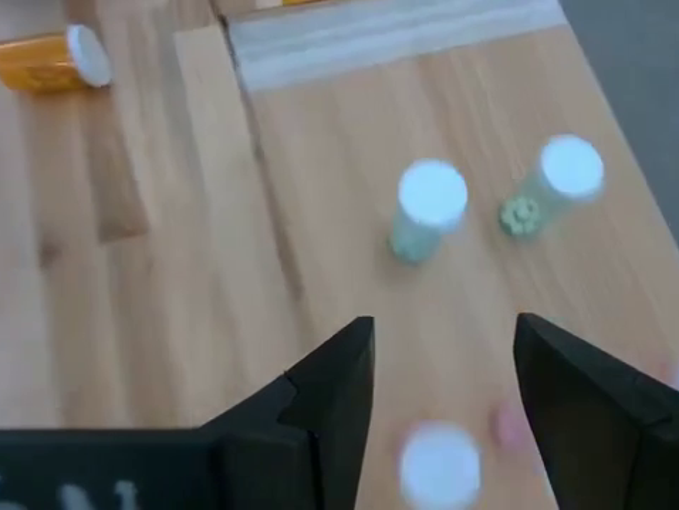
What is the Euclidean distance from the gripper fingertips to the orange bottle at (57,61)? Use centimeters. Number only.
40.8

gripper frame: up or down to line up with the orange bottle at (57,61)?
up

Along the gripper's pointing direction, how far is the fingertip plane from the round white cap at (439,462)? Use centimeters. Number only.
2.0

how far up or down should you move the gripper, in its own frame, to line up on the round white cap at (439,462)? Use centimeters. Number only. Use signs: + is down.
5.9

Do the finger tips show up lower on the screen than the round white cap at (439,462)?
no

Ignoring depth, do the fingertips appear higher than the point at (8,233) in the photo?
no

